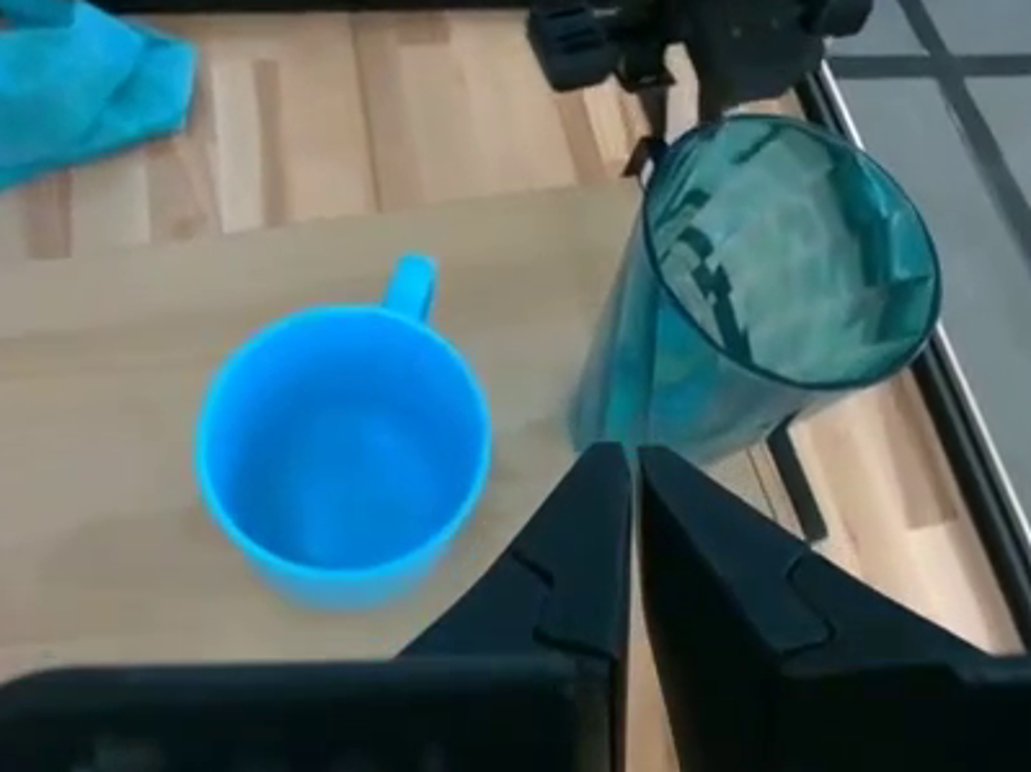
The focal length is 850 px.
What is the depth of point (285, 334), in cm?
26.0
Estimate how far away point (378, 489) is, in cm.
33.0
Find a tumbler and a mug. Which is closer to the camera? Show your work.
Tumbler: at (766, 298), depth ≈ 28.8 cm
Mug: at (342, 455), depth ≈ 32.9 cm
Compare the depths: 28.8 < 32.9
Closer to the camera: tumbler
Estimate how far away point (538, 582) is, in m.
0.069
